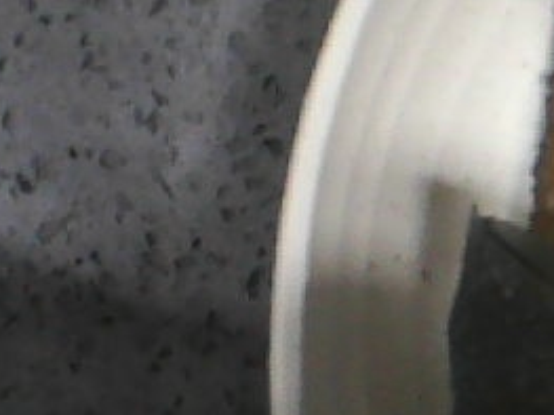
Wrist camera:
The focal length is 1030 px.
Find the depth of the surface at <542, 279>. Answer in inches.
4
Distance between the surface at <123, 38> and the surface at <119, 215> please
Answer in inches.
1
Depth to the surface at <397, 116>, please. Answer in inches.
5
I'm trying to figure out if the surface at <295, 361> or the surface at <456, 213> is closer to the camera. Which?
surface at <295, 361>
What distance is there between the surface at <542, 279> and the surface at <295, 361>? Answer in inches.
1
